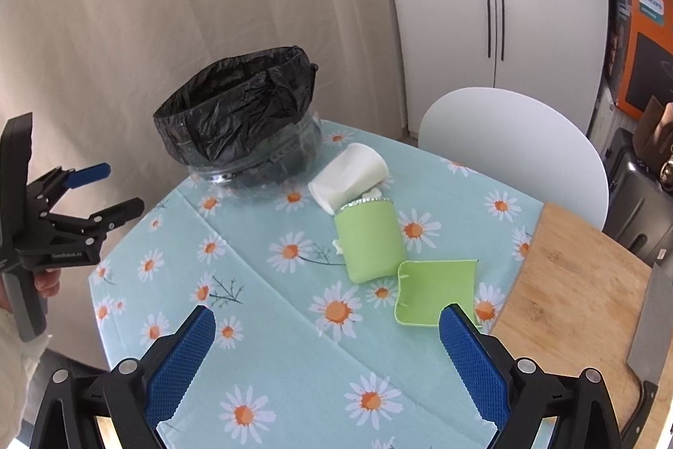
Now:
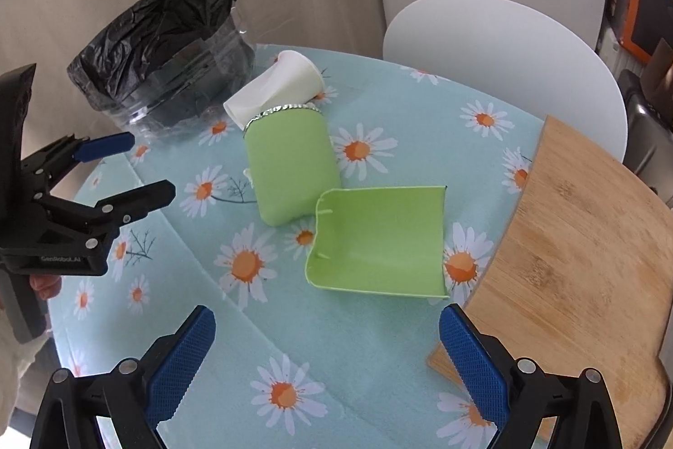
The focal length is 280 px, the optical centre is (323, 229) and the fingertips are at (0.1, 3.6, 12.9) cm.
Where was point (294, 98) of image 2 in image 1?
[367, 185]
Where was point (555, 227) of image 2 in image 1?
[546, 283]
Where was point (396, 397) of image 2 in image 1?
[449, 394]
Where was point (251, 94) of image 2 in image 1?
[334, 178]
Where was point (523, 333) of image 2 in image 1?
[526, 348]
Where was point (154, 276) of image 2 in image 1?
[246, 318]
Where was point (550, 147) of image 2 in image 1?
[546, 226]
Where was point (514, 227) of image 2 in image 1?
[519, 284]
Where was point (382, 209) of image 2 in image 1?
[436, 274]
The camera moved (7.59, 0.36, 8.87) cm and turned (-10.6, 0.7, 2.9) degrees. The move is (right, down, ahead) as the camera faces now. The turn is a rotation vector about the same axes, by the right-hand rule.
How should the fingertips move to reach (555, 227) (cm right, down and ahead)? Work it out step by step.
Same point in image 1: (546, 283)
Lens distortion: too large to triangulate
Depth ≈ 14.7 cm
Right of the camera ≈ 16.4 cm
Down from the camera ≈ -0.1 cm
From the fingertips = (right, down, depth) - fingertips = (16.4, -0.1, 14.7) - (0.1, 3.6, 12.9) = (16.3, -3.7, 1.8) cm
Would closing now pinch that exact spot? no
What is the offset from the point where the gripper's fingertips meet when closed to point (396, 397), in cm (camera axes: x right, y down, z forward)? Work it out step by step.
Same point in image 1: (449, 394)
Lens distortion: too large to triangulate
Depth ≈ 14.6 cm
Right of the camera ≈ 4.5 cm
Down from the camera ≈ 10.3 cm
From the fingertips = (right, down, depth) - fingertips = (4.5, 10.3, 14.6) - (0.1, 3.6, 12.9) = (4.4, 6.7, 1.7) cm
Would closing now pinch that exact spot? no
